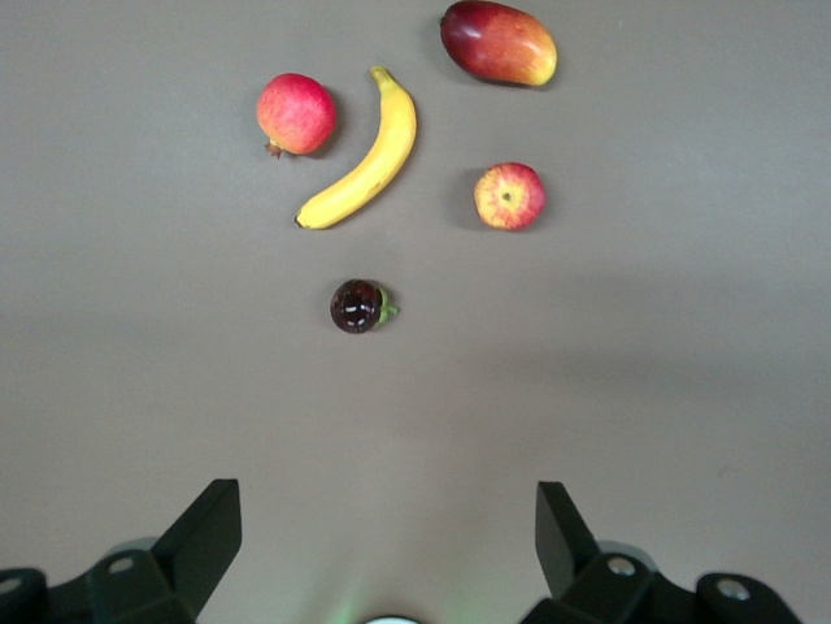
<question>Depth of the apple from the viewer?</question>
<answer>Approx. 50.4 cm</answer>
<question>Depth of the banana from the viewer?</question>
<answer>Approx. 53.4 cm</answer>
<question>In this image, is the apple narrower than 10 cm?</question>
<answer>Yes</answer>
<question>Checking: how far is the banana located at x=370, y=159 from the apple located at x=509, y=196?</question>
<answer>Approx. 15.3 cm</answer>
